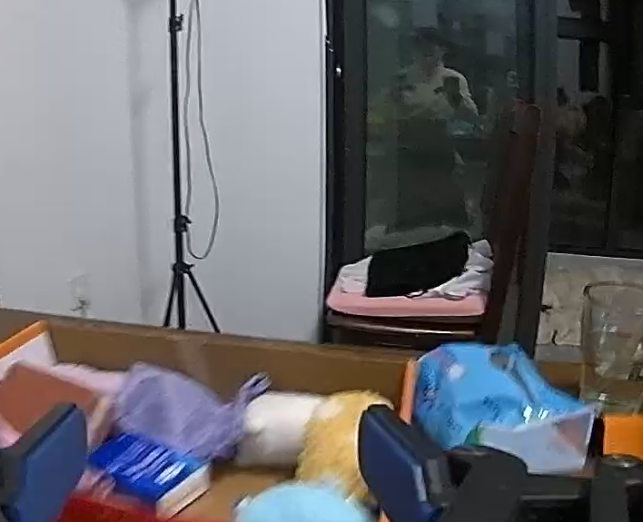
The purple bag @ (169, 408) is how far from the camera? 0.486 m
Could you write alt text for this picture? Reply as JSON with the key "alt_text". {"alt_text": "Cardboard box of assorted soft and packaged items in front of a robot gripper, with a black tripod stand, a chair and dark glass doors behind"}
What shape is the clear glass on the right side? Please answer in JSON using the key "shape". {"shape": "cylindrical"}
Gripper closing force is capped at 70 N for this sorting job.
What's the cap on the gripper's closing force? 70 N
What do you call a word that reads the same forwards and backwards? A palindrome
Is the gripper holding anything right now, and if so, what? The gripper doesn't appear to be holding anything, as its jaws are spread apart.
